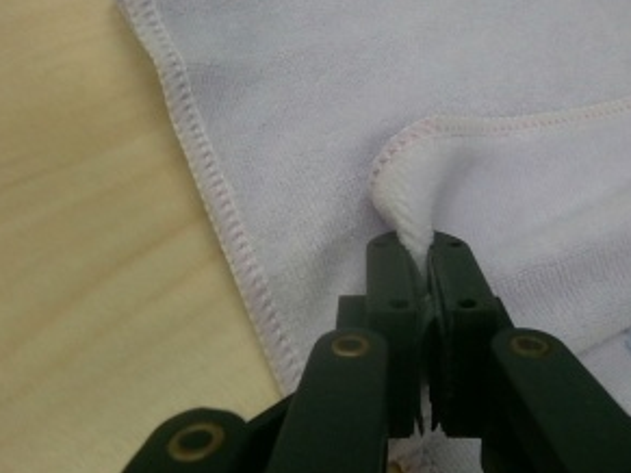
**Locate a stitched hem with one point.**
(402, 202)

